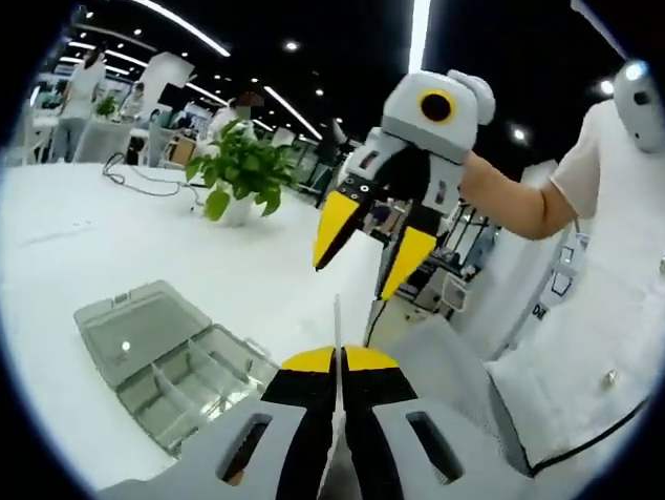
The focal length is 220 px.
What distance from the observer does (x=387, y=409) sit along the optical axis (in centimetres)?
5.5

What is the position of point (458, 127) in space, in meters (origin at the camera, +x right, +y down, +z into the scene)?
(0.094, -0.091, 0.127)

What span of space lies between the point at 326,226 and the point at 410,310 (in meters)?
2.802

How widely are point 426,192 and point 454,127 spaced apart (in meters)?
0.058

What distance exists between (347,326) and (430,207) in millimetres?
369

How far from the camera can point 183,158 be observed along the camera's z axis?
3.475 meters

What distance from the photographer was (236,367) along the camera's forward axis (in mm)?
229

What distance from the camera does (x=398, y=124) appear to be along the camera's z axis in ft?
0.501

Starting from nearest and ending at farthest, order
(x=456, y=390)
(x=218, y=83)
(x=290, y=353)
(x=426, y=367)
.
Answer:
(x=456, y=390) < (x=426, y=367) < (x=290, y=353) < (x=218, y=83)

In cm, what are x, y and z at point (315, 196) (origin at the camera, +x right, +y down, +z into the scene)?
(-17.2, -52.5, 215.1)

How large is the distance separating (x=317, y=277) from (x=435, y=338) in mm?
389

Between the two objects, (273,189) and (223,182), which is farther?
(273,189)

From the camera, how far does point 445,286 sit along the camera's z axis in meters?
2.254

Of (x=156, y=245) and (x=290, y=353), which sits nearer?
(x=290, y=353)

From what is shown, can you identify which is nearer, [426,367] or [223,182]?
[426,367]

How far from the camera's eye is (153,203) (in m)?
0.501

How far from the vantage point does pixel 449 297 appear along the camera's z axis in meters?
2.196

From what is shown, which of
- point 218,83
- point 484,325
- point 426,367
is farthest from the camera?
point 218,83

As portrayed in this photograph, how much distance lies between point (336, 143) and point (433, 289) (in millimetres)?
2249

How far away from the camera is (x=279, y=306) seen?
0.409 m

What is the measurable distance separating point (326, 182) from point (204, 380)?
209.9 centimetres

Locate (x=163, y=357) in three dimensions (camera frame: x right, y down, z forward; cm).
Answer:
(-16.8, 10.6, 15.1)

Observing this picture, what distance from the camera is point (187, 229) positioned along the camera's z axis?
48.8cm
